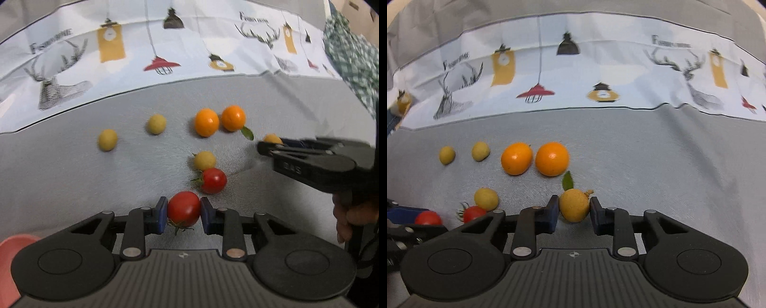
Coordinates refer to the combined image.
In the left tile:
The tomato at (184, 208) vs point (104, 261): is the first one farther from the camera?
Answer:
Yes.
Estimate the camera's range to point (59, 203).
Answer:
~18 cm.
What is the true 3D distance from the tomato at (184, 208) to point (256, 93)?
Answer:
~29 cm.
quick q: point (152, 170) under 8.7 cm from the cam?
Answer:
No.
